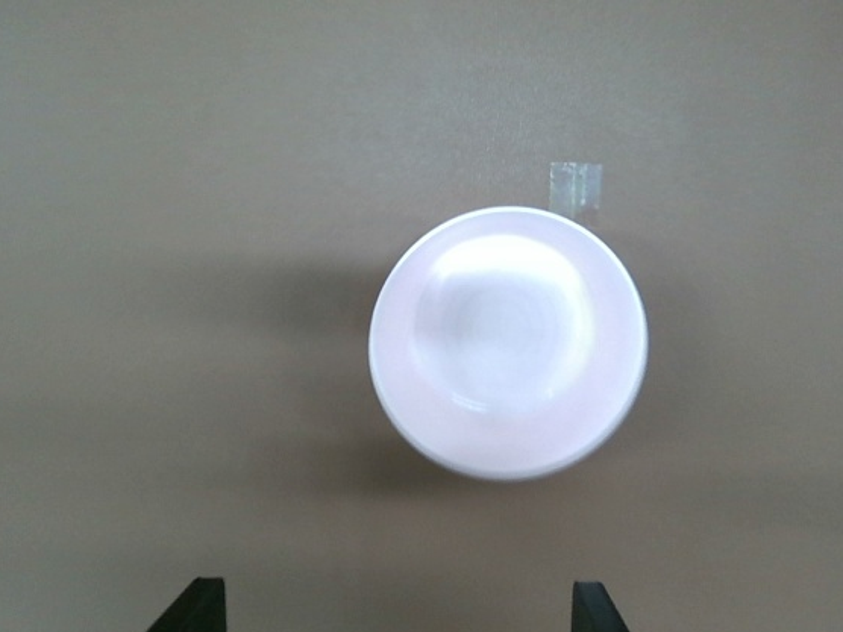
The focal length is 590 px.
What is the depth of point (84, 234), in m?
0.29
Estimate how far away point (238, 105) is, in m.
0.27
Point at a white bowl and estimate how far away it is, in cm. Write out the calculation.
Location: (510, 325)
Edge pixels: (369, 342), (646, 342)
Size in the image = 646 − 369 = 277 px
Physical size ≈ 12.8 cm
Distance from the camera = focal length × physical size / size in the image = 590 × 12.8 / 277 = 27.3 cm
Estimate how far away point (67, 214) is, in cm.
28.6
